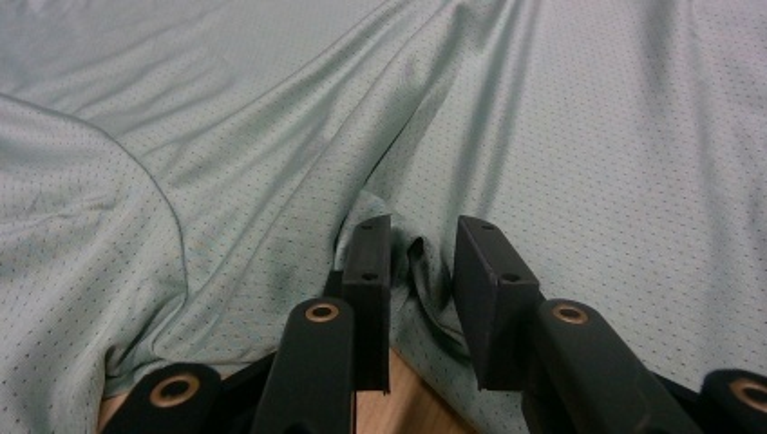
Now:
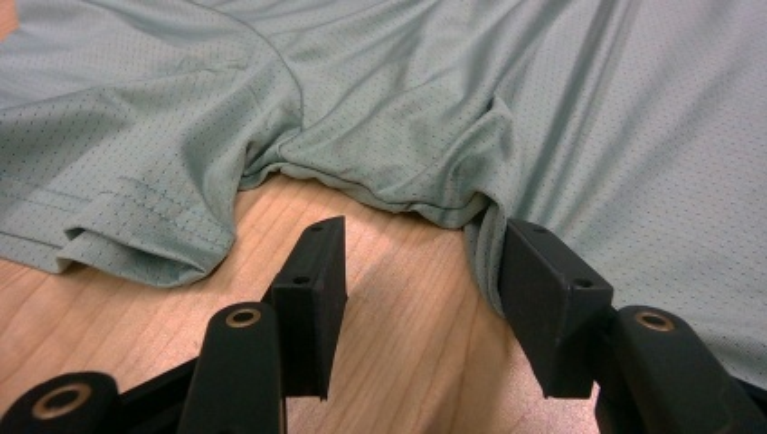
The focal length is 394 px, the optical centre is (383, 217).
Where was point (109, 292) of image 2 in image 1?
out of view
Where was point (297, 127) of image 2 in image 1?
[181, 294]
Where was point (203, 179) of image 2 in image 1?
[48, 404]
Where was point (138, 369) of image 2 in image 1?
out of view
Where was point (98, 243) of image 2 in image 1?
out of view
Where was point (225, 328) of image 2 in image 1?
on the gripper
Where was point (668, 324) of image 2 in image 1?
on the gripper
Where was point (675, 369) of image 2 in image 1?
on the gripper
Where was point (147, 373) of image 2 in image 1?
out of view
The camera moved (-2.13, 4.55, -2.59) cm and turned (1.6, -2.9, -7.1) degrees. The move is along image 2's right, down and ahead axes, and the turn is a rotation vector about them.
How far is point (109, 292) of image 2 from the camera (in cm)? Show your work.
Same point in image 1: out of view, so can't triangulate
Depth by eye: about 11.3 cm
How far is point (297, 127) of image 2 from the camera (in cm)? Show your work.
Same point in image 1: (181, 294)
Lens distortion: small
With the camera's turn undone = (181, 294) rotated by (-1.6, 2.9, 7.1) degrees = (196, 280)
Shift in y = 280 - 127 = 153 px
Pixels from centre = 280 - 217 = 63 px
Depth = (focal length * move down - pixels from centre * move ahead) / shift = (394 * 4.55 - 63 * (-2.59)) / 153 = (1792.7 - (-163.17)) / 153 = 1955.87 / 153 = 12.8 cm
